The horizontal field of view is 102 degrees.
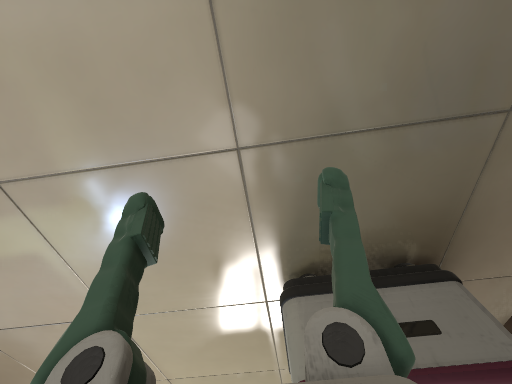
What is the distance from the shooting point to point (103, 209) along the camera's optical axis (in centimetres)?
42.0

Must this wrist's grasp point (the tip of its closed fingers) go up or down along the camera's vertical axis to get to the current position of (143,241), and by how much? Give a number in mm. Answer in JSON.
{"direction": "down", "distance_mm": 20}

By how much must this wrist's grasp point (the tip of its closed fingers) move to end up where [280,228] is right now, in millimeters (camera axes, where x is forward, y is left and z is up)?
(321, -66, -76)

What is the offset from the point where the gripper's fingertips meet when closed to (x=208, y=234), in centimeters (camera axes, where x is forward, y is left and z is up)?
(32.5, 9.3, -9.0)

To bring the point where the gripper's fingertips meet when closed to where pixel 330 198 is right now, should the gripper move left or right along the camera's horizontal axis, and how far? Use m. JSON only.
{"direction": "right", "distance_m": 0.049}

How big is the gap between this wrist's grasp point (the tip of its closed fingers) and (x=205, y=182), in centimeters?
27.4

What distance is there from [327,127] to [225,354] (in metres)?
0.827

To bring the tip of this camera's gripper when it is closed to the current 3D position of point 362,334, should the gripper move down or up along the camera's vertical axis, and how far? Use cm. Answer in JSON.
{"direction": "down", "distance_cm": 3.0}

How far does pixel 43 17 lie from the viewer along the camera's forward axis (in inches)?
10.60

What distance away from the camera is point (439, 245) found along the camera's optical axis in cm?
49.4

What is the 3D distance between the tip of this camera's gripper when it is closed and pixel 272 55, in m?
0.258

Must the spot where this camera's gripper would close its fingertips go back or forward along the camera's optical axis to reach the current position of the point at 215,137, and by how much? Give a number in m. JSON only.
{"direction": "forward", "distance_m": 0.217}

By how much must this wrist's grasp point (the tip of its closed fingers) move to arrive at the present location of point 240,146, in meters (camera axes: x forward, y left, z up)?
(0.227, 0.015, 0.083)

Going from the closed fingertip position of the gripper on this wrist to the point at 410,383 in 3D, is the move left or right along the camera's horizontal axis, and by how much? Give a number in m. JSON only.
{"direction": "right", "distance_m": 0.038}

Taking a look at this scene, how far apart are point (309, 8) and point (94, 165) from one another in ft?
1.375

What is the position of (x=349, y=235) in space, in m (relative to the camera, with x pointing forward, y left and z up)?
(0.083, -0.037, -0.017)

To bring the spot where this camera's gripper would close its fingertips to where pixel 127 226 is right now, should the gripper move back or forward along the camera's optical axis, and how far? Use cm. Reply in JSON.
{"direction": "back", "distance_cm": 2.9}

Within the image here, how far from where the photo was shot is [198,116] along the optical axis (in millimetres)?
335

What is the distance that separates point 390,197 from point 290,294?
289 mm

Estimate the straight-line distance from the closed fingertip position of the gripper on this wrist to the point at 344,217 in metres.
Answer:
0.068
